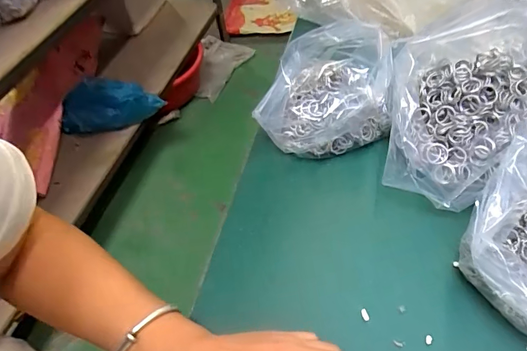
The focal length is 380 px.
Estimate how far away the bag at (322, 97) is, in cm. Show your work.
Edges: (253, 111), (390, 111)
True size ≈ 15.3 cm
Apparent size = 390 - 253 = 137 px
Distance = focal length * true size / apparent size = 380 * 15.3 / 137 = 42.4 cm
